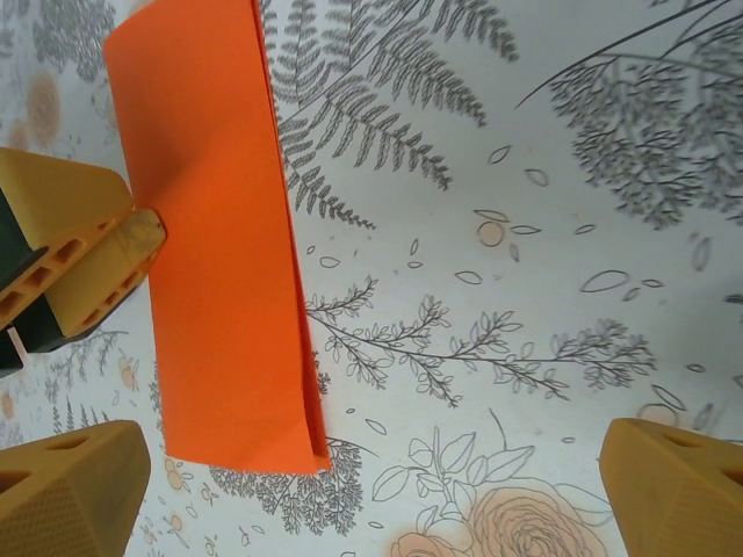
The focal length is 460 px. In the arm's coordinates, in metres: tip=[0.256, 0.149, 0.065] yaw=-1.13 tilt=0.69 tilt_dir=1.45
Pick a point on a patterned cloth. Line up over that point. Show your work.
Patterned cloth: at (504, 306)
Spot straight below the gripper: (475, 374)
Offset right in the picture ~ 0.009 m
Offset up in the picture ~ 0.021 m
Picture right, in the arm's axes = (cos(yaw), sin(yaw)) = (cos(-1.13), sin(-1.13)) = (0.427, -0.904)
Picture up, in the arm's axes = (-sin(yaw), cos(yaw)) = (0.904, 0.427)
Move = offset right * picture right + offset up * picture up = 0.009 * (0.427, -0.904) + 0.021 * (0.904, 0.427) = (0.023, 0.001) m
Target = tip + move = (0.256, 0.149) + (0.023, 0.001) = (0.279, 0.150) m
Length of the move = sqrt(0.023**2 + 0.001**2) = 0.023 m
Lined up already (within 0.02 m)? 0.023 >= 0.02, so no
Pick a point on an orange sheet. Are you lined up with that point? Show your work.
Orange sheet: at (187, 63)
Spot straight below the gripper: (475, 374)
Offset right in the picture ~ -0.124 m
Offset up in the picture ~ 0.112 m
Picture right, in the arm's axes = (cos(yaw), sin(yaw)) = (cos(-1.13), sin(-1.13)) = (0.427, -0.904)
Picture up, in the arm's axes = (-sin(yaw), cos(yaw)) = (0.904, 0.427)
Move = offset right * picture right + offset up * picture up = -0.124 * (0.427, -0.904) + 0.112 * (0.904, 0.427) = (0.048, 0.160) m
Target = tip + move = (0.256, 0.149) + (0.048, 0.160) = (0.304, 0.309) m
Length of the move = sqrt(0.048**2 + 0.160**2) = 0.167 m
Lined up (within 0.02 m)? 0.167 >= 0.02, so no
